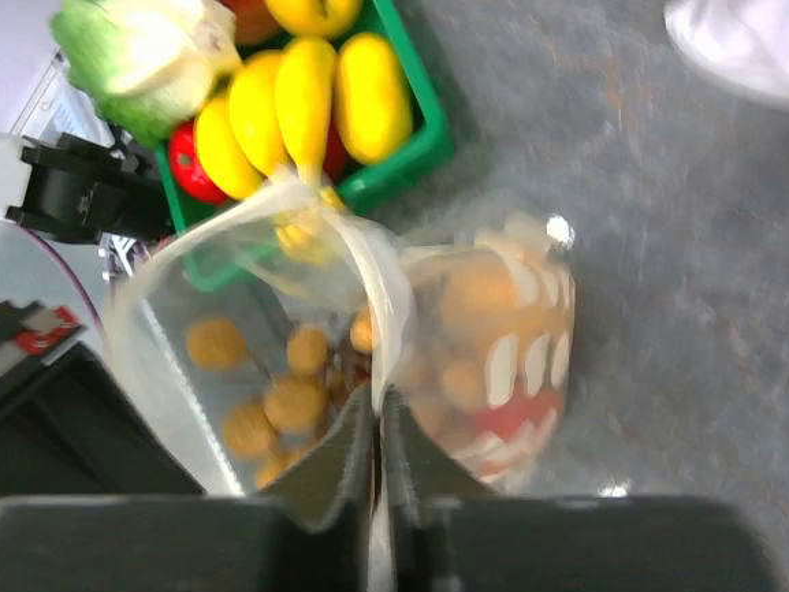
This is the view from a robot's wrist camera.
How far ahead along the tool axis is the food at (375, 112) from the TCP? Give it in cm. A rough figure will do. 25 cm.
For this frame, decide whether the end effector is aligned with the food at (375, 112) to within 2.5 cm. No.
